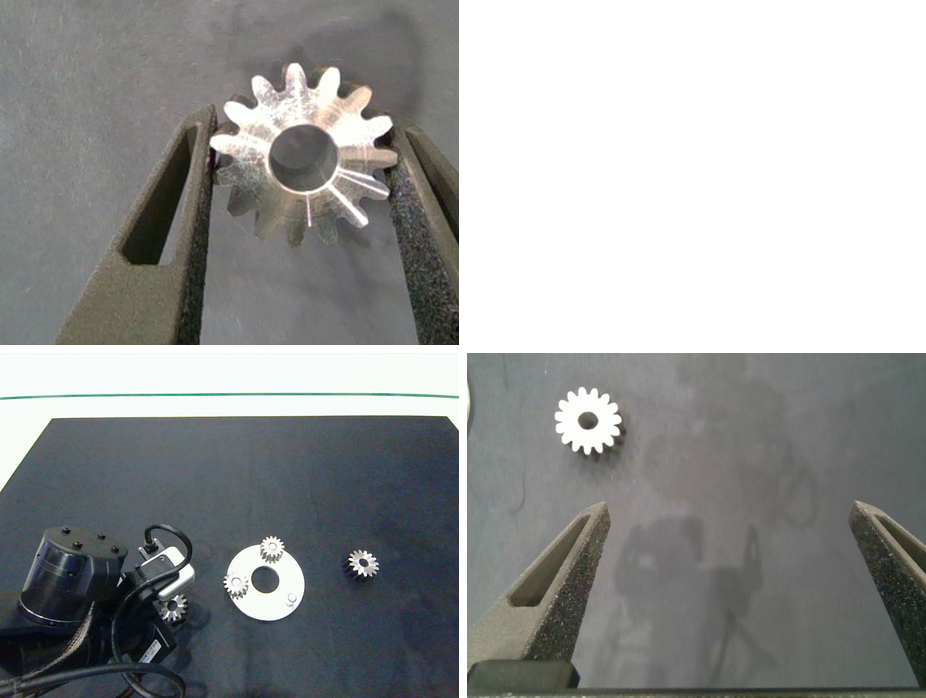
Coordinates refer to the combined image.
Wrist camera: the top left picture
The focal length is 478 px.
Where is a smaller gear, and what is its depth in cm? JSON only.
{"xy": [261, 175], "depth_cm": 10.5}
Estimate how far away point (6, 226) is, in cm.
18.1
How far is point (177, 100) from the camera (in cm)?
16.9
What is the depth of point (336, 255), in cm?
17.5
